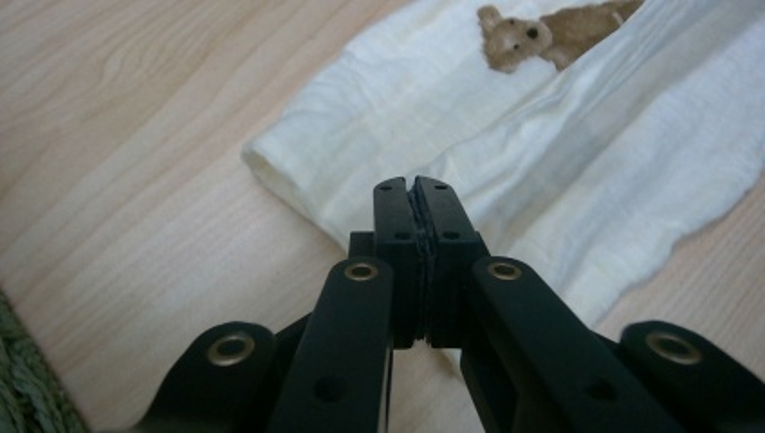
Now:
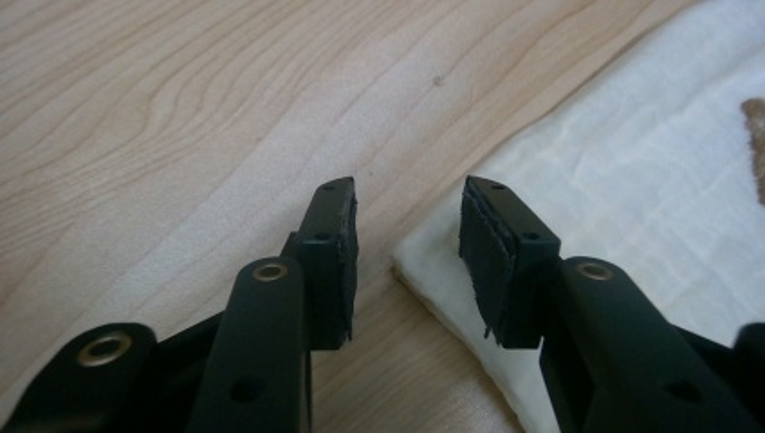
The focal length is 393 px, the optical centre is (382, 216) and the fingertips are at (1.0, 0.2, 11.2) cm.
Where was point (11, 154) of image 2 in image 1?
[6, 104]
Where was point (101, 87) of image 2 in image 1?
[68, 57]
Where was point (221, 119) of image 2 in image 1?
[154, 72]
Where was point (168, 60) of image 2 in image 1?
[116, 37]
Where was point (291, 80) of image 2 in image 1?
[205, 42]
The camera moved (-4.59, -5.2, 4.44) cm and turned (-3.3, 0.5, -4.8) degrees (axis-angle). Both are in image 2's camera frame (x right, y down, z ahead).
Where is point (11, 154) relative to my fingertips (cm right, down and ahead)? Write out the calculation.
In image 1: (6, 104)
Lens distortion: small
Corrected for the turn = (6, 104) rotated by (3.3, -0.5, 4.8) degrees = (3, 46)
Disparity in y = 46 - 154 = -108 px
Pixels from centre = 46 - 216 = -170 px
Depth = (focal length · move down - pixels from centre · move ahead) / disparity = (393 · (-5.2) - (-170) · 4.44) / (-108) = (-2043.6 - (-754.8)) / (-108) = -1288.8 / (-108) = 11.9 cm
Right of the camera = (x - centre x) · depth / focal length = (11 - 382) · 11.9 / 393 = -11.2 cm
Down from the camera = (y - centre y) · depth / focal length = (154 - 216) · 11.9 / 393 = -1.9 cm
From the fingertips = (right, down, depth) - fingertips = (-11.2, -1.9, 11.9) - (1.0, 0.2, 11.2) = (-12.2, -2.1, 0.7) cm
Between the fingers? no
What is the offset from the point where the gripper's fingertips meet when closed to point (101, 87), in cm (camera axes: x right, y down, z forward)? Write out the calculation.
In image 1: (68, 57)
Lens distortion: small
Corrected for the turn = (68, 57) rotated by (3.3, -0.5, 4.8) degrees = (69, 2)
Disparity in y = 2 - 87 = -85 px
Pixels from centre = 2 - 216 = -214 px
Depth = (focal length · move down - pixels from centre · move ahead) / disparity = (393 · (-5.2) - (-214) · 4.44) / (-85) = (-2043.6 - (-950.16)) / (-85) = -1093.44 / (-85) = 12.9 cm
Right of the camera ≈ -9.4 cm
Down from the camera ≈ -4.3 cm
From the fingertips = (right, down, depth) - fingertips = (-9.4, -4.3, 12.9) - (1.0, 0.2, 11.2) = (-10.4, -4.5, 1.7) cm
Between the fingers? no
